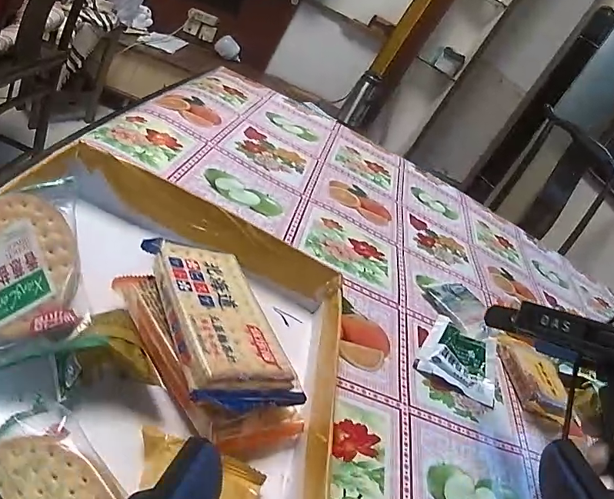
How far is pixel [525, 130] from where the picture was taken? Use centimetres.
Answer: approx. 200.4 centimetres
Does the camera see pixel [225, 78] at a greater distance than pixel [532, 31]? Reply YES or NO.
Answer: NO
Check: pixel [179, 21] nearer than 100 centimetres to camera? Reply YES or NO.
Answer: NO
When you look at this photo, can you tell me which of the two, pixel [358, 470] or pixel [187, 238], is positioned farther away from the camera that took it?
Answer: pixel [187, 238]
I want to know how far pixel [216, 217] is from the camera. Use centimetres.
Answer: approx. 33.8 centimetres
